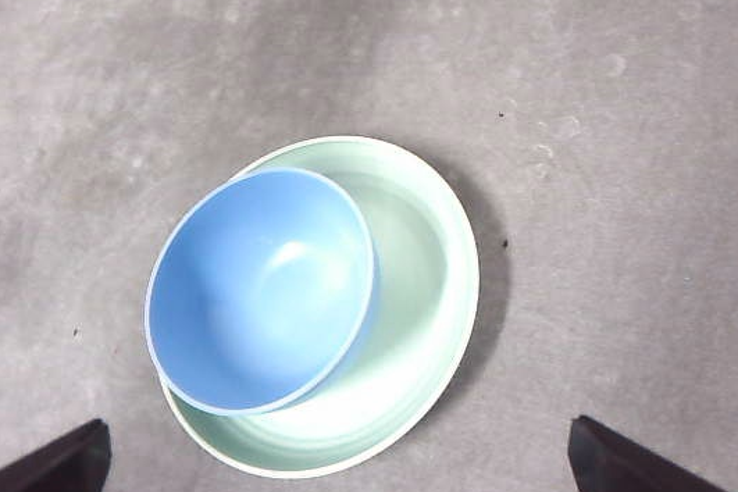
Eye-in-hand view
Prompt: Is the plate at <419, 291> positioned to the left or right of the gripper in this frame?
(a) left
(b) right
Response: b

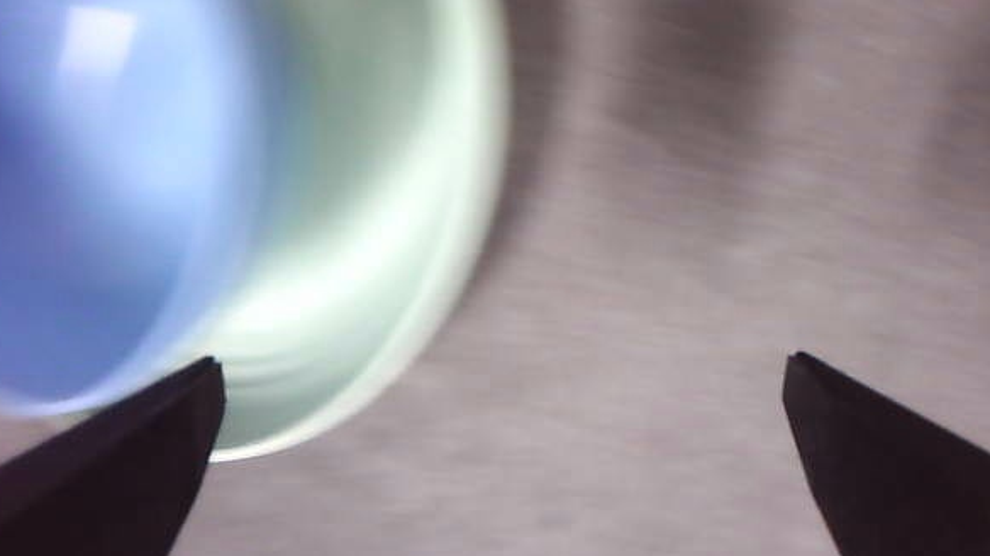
Prompt: Is the bowl at <85, 116> positioned to the left or right of the gripper in this frame?
(a) right
(b) left
Response: b

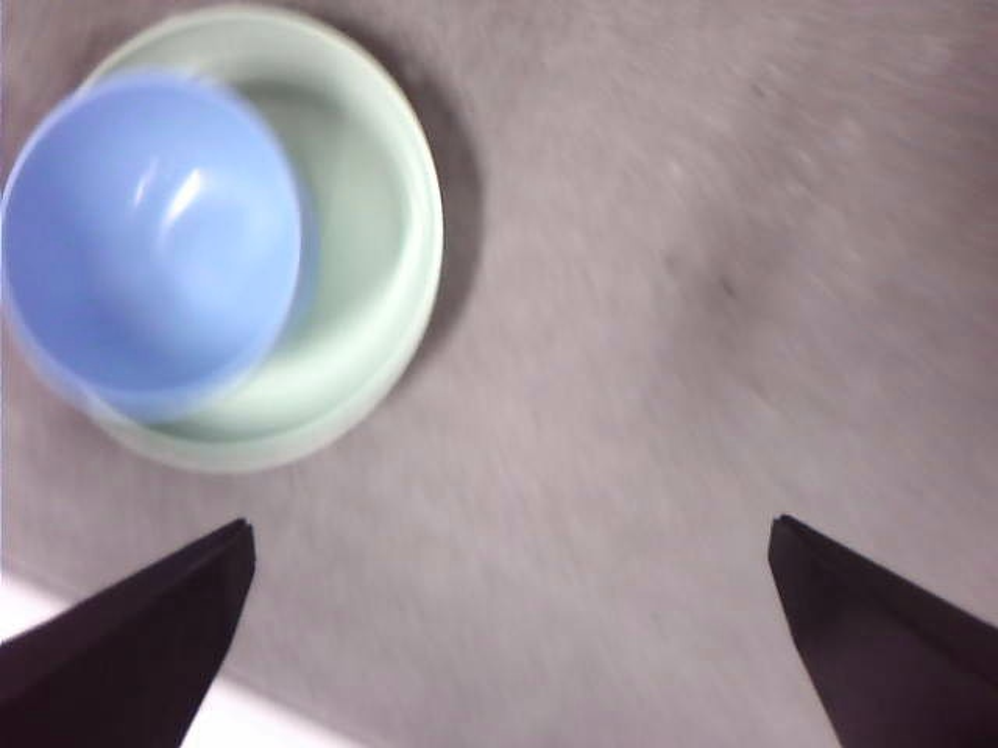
Prompt: Is the plate at <376, 218> positioned to the left or right of the gripper in this frame?
(a) right
(b) left
Response: b

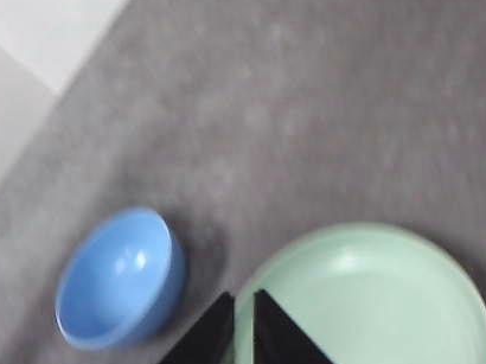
Prompt: Is the blue bowl at <120, 278> positioned to the left or right of the gripper in this frame?
(a) left
(b) right
Response: a

